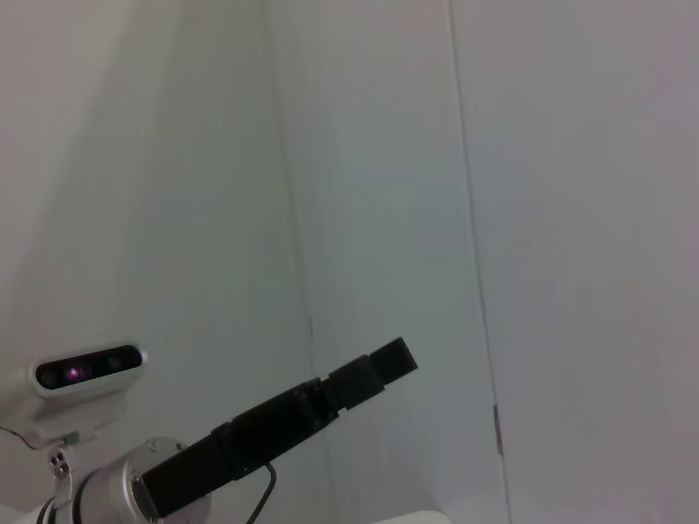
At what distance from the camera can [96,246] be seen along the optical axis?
2.209ft

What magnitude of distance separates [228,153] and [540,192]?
34.9 cm

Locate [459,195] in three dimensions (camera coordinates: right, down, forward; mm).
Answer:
(104, -69, 674)

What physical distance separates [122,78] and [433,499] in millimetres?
564

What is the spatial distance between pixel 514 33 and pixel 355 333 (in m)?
0.362

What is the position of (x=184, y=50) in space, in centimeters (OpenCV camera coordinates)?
(-19.0, -23.4, 73.2)

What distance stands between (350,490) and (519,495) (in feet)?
0.697

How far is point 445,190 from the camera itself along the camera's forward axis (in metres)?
0.682

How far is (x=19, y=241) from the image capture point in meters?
0.638

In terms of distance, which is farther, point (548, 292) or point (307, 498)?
point (307, 498)

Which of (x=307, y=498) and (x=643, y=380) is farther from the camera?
(x=307, y=498)

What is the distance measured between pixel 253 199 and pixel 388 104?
0.193m

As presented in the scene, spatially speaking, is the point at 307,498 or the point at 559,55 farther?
the point at 307,498

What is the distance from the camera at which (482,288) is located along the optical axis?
0.675 m

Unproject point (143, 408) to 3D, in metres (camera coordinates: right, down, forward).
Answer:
(-0.222, 0.151, 0.694)

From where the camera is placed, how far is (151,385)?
2.292 feet

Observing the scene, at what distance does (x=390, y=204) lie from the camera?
719mm

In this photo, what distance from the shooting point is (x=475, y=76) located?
0.649 metres

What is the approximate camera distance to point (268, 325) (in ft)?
2.560

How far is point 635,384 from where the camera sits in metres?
0.610

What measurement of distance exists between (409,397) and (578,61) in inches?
15.23
